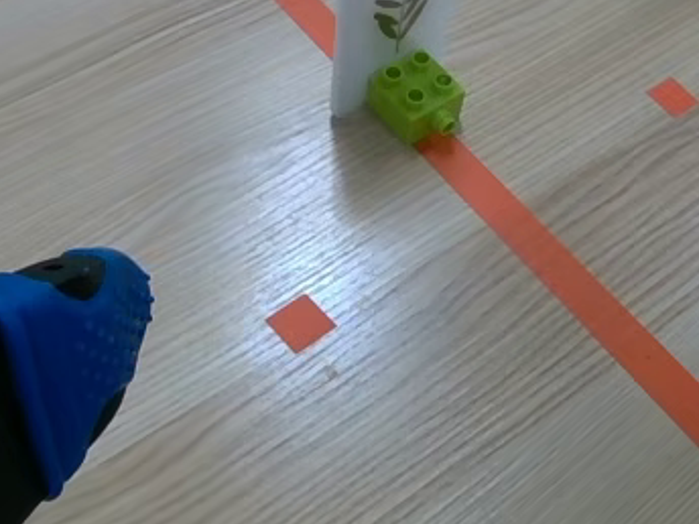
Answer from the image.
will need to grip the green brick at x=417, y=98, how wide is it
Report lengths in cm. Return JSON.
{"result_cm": 4.2}
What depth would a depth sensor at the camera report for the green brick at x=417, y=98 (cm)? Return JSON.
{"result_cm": 35.4}
